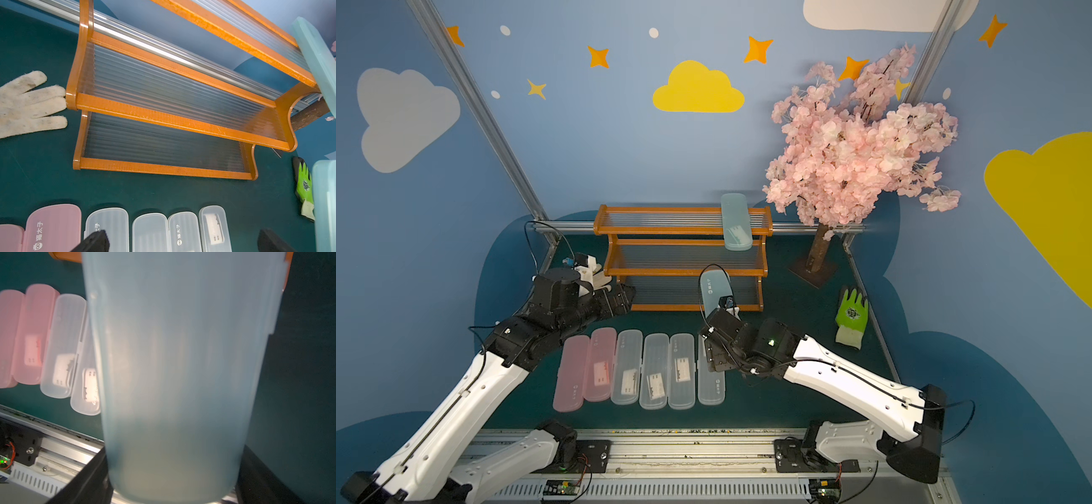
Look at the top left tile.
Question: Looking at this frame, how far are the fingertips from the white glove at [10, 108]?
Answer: 39.6 cm

